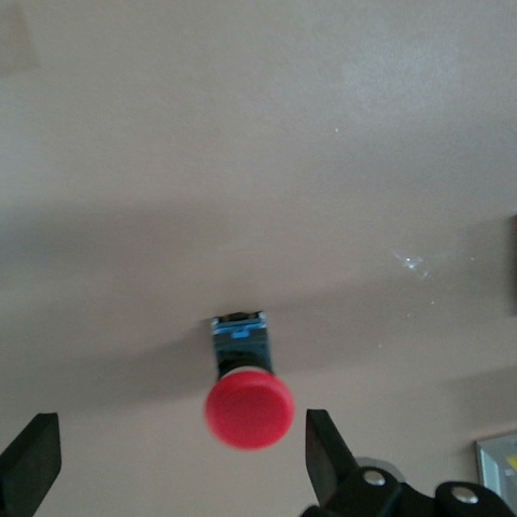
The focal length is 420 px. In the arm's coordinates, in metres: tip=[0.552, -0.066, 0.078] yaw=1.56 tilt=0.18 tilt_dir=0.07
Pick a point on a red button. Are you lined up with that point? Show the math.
Red button: at (250, 409)
Spot straight below the gripper: (191, 329)
Error right in the image ≈ 0.028 m
Error up in the image ≈ -0.011 m
Image right, in the arm's axes = (cos(yaw), sin(yaw)) = (cos(1.56), sin(1.56)) = (0.011, 1.000)
Image up, in the arm's axes = (-sin(yaw), cos(yaw)) = (-1.000, 0.011)
Move = error right × image right + error up × image up = 0.028 × (0.011, 1.000) + (-0.011) × (-1.000, 0.011) = (0.011, 0.028) m
Target = tip + move = (0.552, -0.066) + (0.011, 0.028) = (0.563, -0.038) m
Length of the move = √(0.011² + 0.028²) = 0.030 m
Lined up (within 0.02 m)? 0.030 ≥ 0.02, so no
